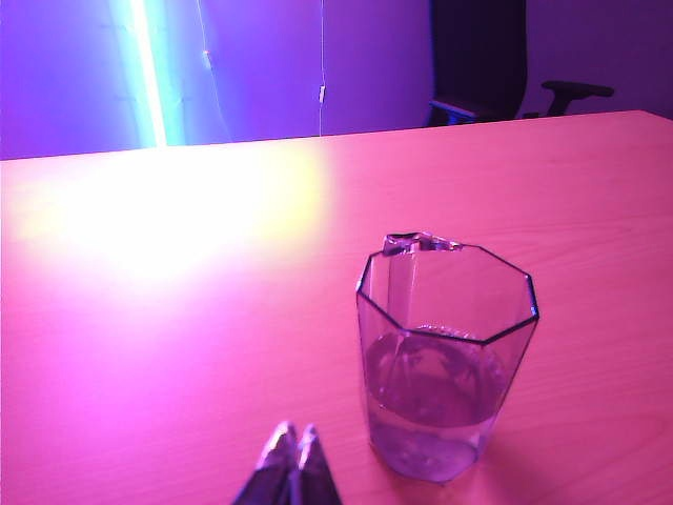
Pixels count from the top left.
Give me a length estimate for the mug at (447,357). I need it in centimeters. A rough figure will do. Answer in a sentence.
The longest side of the mug at (447,357) is approximately 12 cm.
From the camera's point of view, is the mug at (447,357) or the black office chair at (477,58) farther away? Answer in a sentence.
In this photo, of the black office chair at (477,58) and the mug at (447,357), the more distant one is the black office chair.
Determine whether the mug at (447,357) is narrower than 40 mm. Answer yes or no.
No.
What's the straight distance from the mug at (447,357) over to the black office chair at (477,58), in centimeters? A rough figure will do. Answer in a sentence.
The distance of the mug at (447,357) from the black office chair at (477,58) is about 167 cm.
